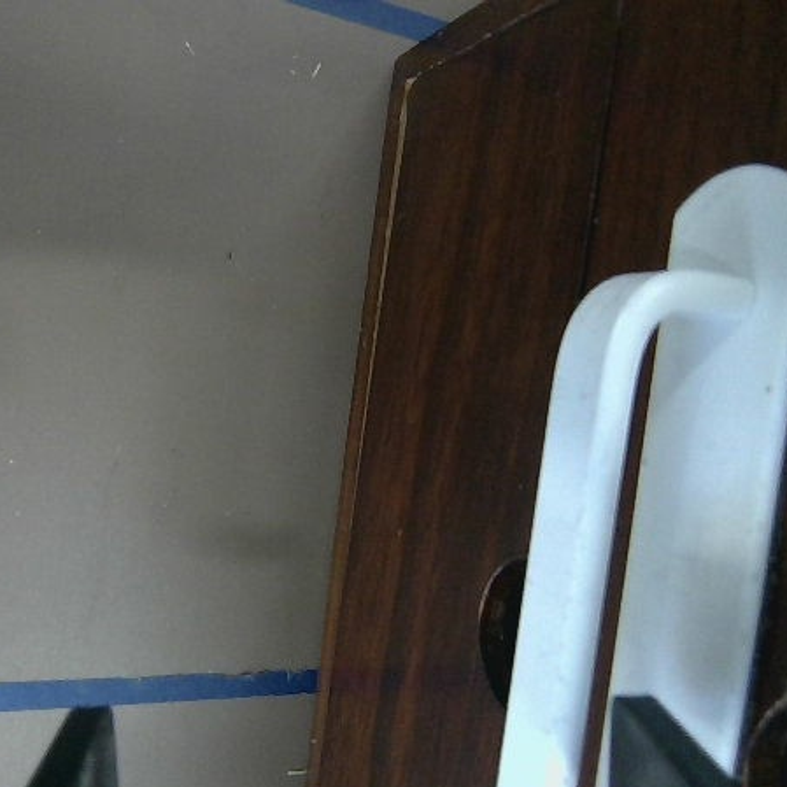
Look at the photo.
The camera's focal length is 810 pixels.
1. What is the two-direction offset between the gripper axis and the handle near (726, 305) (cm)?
right by 6.4 centimetres; up by 8.1 centimetres
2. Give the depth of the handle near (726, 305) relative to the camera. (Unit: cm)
14.4 centimetres
